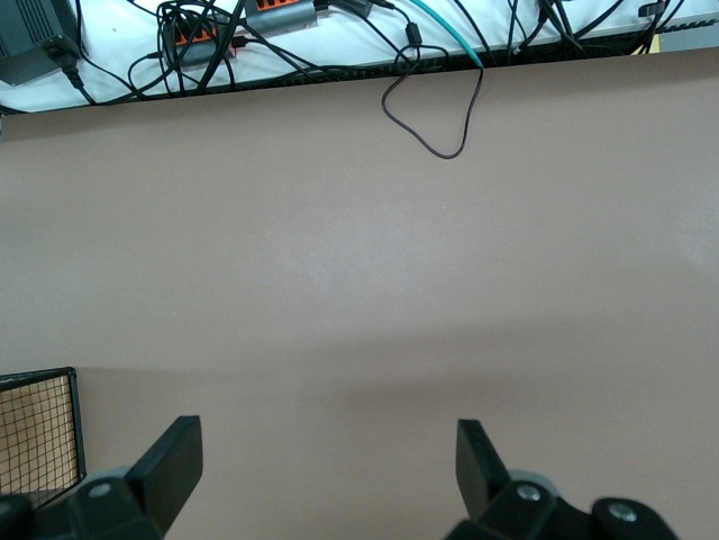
Input: From where this photo was taken, how far away is the surface at (529, 183), in cm? Roughly is fine. Don't use digits.
Output: fifty-eight centimetres
Input: How far off is the table seen at (326, 428) from whoever took this picture, in cm? Roughly is fine. Don't use digits.
Output: fifty-eight centimetres
Input: Please report the distance between the lens and the surface at (669, 222). [cm] Roughly is fine. Don't use digits.
Output: fifty-seven centimetres
Input: How distant is the table seen at (326, 428) from the surface at (463, 379), in cm? Roughly is fine. Don't use digits.
Output: nineteen centimetres
Input: How far is the surface at (378, 501) from where the picture was taken, in cm? Roughly is fine. Don't use digits.
Output: fifty-eight centimetres
Input: how far apart the surface at (217, 302) and the surface at (669, 222)
[cm] Roughly is fine. Don't use digits.
Output: sixty-one centimetres
Input: please estimate depth for the surface at (217, 302)
[cm] Roughly is fine. Don't use digits.
Output: sixty centimetres
Input: At what distance from the camera does the surface at (463, 379) appear, in cm? Roughly is fine. Don't use digits.
Output: fifty-eight centimetres
